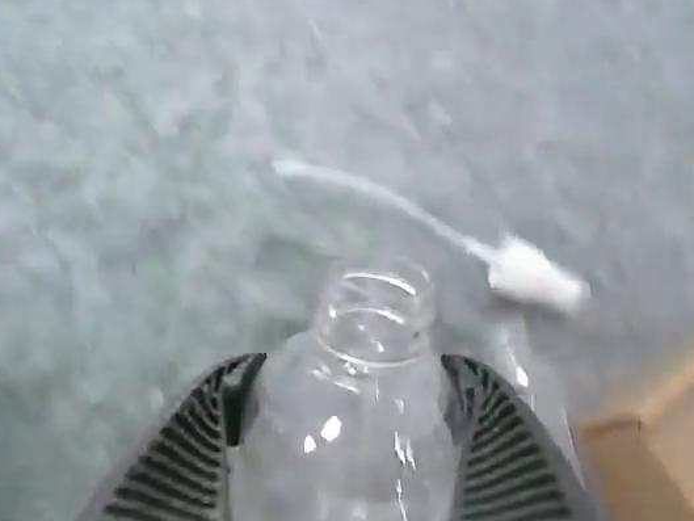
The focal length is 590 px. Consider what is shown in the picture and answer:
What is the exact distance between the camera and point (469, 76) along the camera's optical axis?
0.31 metres

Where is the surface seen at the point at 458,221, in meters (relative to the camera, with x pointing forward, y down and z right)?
(0.276, -0.019, 0.053)

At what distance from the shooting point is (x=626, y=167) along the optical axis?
30.7 centimetres

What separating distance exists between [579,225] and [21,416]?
25.0 centimetres

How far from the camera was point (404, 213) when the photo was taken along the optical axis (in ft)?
0.90

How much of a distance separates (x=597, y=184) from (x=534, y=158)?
36mm

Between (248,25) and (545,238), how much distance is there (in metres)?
0.18

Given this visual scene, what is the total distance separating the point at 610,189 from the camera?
0.983 ft

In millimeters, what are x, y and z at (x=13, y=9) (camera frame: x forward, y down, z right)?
(280, -114, -151)

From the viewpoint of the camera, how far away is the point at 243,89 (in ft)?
0.94

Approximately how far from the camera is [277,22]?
305 millimetres

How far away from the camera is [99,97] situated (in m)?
0.27

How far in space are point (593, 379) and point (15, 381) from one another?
229 millimetres

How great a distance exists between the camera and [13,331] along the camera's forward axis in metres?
0.22

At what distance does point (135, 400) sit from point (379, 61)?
20.1 centimetres

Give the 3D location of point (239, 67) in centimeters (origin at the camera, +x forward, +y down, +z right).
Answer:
(29.0, -9.3, -5.1)

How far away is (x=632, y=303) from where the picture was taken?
0.27 meters

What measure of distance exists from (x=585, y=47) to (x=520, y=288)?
0.17m
